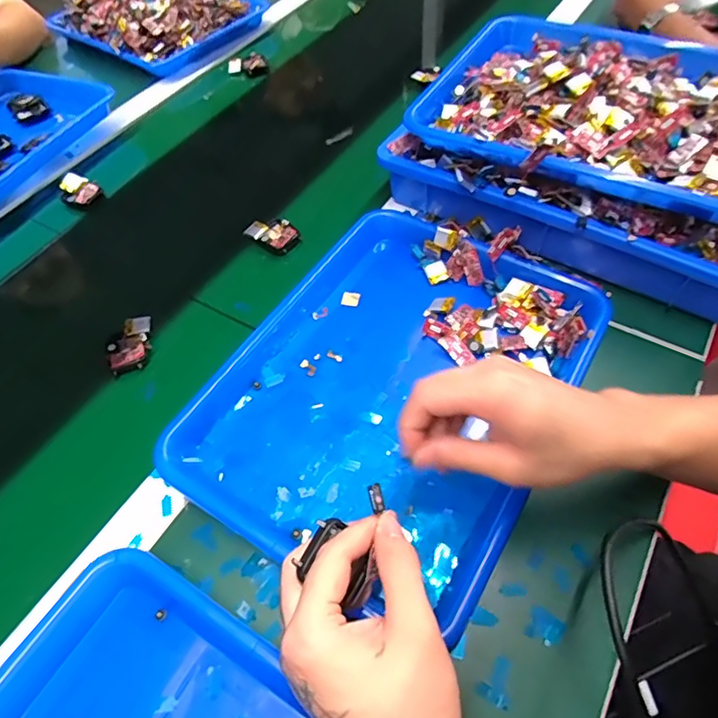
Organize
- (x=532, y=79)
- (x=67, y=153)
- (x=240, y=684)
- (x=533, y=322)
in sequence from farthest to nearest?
(x=67, y=153) > (x=532, y=79) > (x=533, y=322) > (x=240, y=684)

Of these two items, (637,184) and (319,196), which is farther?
(319,196)

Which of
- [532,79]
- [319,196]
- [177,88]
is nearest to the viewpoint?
[532,79]

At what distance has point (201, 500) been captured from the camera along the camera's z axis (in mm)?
354

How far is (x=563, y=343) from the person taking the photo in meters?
0.428

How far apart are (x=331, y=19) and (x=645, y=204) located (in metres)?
0.846

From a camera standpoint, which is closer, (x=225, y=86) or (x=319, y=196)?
(x=225, y=86)

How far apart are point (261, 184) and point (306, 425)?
131.7 centimetres

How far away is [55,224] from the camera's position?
1.938 feet

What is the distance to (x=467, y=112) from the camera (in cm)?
48.3

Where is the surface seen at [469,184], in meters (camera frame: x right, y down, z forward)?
(0.101, -0.160, 0.464)

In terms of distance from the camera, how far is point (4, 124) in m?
0.663

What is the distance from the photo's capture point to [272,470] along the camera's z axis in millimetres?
384

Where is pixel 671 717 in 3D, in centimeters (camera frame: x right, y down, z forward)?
(21.9, 25.1, 35.4)

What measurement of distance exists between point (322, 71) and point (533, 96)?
102.7 cm

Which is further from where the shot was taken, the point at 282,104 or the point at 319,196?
the point at 319,196

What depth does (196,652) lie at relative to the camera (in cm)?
32.0

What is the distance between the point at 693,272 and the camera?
1.332 ft

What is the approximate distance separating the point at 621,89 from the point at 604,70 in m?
0.026

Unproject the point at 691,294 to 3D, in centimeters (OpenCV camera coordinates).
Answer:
(28.0, -5.4, 42.6)

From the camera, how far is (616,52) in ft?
1.675

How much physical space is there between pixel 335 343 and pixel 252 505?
0.156 metres

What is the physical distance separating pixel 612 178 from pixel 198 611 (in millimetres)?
432
